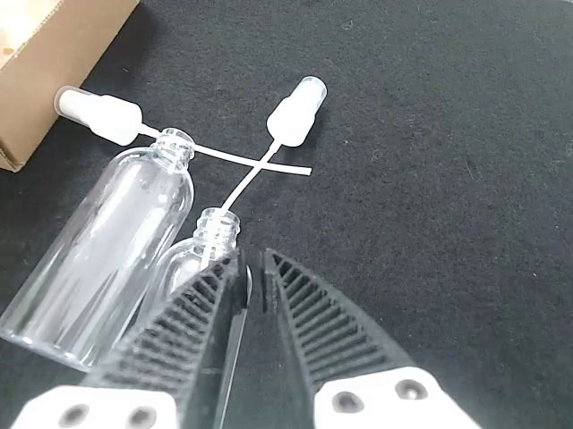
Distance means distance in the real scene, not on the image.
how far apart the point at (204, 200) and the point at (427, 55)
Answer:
7.3 inches.
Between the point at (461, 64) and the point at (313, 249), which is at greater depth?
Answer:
The point at (461, 64).
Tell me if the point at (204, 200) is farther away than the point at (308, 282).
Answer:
Yes.
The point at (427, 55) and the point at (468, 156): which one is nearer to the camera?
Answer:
The point at (468, 156).
